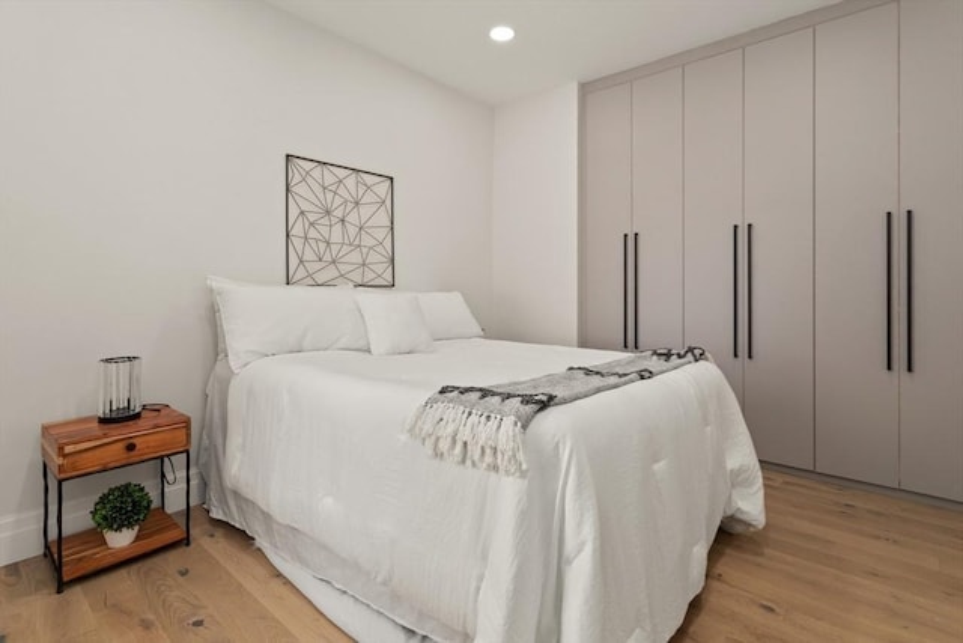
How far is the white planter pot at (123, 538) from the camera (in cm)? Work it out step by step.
Opposite edges: (102, 533), (139, 528)
Actual span ≈ 14.4 cm
Span in pixels = sqrt((139 - 102)^2 + (533 - 528)^2) = 37 px
Focal length ≈ 490 px
Depth = focal length * actual span / span in pixels = 490 * 14.4 / 37 = 190.7 cm
